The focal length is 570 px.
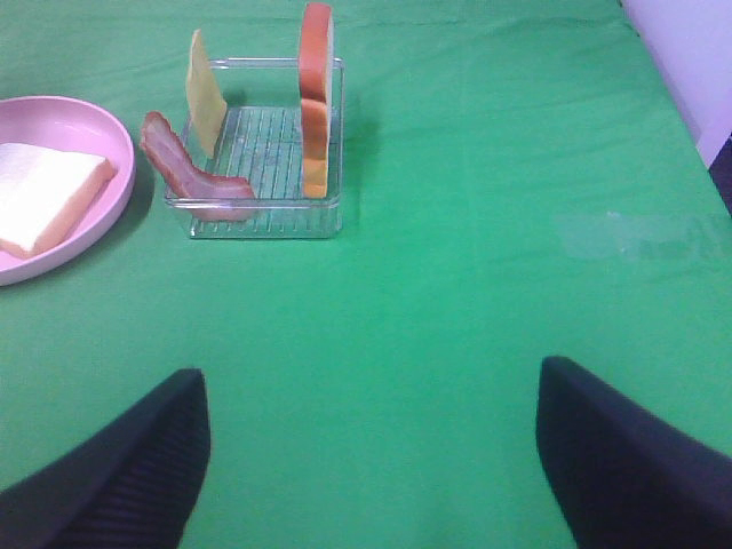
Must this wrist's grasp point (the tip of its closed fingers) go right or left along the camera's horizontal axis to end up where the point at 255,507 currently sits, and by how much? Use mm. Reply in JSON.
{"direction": "left", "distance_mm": 64}

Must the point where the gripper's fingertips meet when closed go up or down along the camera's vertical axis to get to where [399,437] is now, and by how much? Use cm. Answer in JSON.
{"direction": "down", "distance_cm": 8.4}

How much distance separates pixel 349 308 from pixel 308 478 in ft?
0.41

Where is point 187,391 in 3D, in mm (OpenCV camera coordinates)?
(-33, 25, 105)

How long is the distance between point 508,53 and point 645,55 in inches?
5.93

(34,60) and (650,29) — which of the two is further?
(650,29)

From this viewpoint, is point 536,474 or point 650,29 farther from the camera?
point 650,29

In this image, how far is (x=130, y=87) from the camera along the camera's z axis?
589 mm

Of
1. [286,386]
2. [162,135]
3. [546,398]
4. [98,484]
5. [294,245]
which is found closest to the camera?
[98,484]

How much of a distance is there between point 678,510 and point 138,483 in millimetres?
74

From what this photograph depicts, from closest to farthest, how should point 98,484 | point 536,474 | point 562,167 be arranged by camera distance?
point 98,484 → point 536,474 → point 562,167

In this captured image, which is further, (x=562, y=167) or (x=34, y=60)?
(x=34, y=60)

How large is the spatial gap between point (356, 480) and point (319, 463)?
2.5 cm

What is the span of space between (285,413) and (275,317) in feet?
0.24

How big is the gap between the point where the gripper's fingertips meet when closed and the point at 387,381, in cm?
27.0

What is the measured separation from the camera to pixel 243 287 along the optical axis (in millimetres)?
432

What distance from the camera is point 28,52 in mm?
626

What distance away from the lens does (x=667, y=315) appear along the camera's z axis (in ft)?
1.37

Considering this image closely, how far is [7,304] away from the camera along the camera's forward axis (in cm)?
42.1

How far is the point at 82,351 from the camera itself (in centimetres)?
39.7

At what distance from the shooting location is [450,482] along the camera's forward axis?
1.125 feet

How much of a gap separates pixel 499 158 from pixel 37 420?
415 mm

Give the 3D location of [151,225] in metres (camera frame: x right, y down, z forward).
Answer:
(-0.176, -0.023, 0.471)

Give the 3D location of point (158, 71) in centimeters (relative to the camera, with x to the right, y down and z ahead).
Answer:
(-21.9, -19.2, 60.8)

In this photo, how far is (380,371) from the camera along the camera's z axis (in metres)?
0.39

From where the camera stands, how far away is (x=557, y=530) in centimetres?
32.7

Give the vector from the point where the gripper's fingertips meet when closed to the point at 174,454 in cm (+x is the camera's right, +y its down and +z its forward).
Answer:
(-3.3, 0.3, -2.1)
